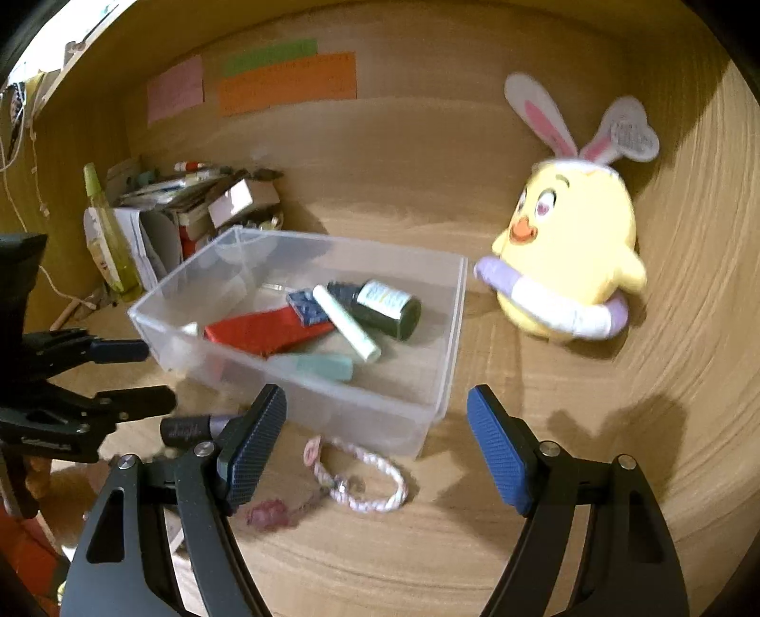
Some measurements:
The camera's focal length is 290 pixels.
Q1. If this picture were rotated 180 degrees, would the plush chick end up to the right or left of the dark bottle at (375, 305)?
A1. left

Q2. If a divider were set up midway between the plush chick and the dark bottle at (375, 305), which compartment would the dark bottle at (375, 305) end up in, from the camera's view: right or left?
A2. left

